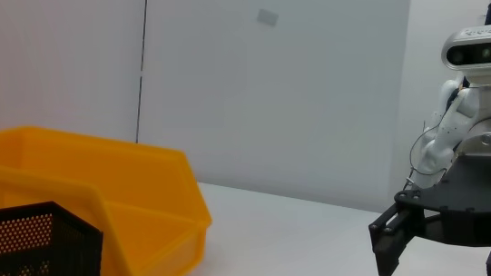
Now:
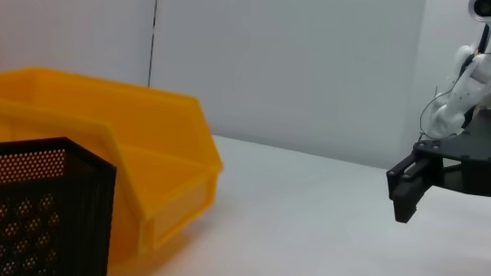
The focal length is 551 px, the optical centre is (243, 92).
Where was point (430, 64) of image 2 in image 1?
[417, 98]
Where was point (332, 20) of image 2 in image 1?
[315, 66]
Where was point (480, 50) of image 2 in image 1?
[465, 84]
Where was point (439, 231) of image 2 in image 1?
[429, 275]
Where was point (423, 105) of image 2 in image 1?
[412, 141]
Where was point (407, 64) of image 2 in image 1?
[391, 106]
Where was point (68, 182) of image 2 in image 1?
[55, 251]
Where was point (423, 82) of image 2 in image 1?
[411, 116]
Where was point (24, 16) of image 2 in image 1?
[12, 77]
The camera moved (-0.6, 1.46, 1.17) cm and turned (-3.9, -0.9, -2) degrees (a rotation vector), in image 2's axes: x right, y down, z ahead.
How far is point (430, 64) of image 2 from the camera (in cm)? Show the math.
Same point in image 1: (417, 98)
Lens distortion: small
Corrected for the turn = (417, 98) rotated by (3.9, 0.9, 2) degrees = (427, 67)
Shift in x = 427 - 430 = -3 px, too small to triangulate
Depth by eye ~ 241.1 cm
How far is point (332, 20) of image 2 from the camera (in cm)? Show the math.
Same point in image 1: (315, 66)
Lens distortion: small
Corrected for the turn = (315, 66) rotated by (3.9, 0.9, 2) degrees = (326, 31)
Shift in y = 31 - 20 = 11 px
Pixels from centre = 31 - 92 = -61 px
Depth = (focal length * move down - pixels from centre * move ahead) / shift = (551 * 1.46 - (-61) * 1.17) / 11 = (804.46 - (-71.37)) / 11 = 875.83 / 11 = 79.6 cm
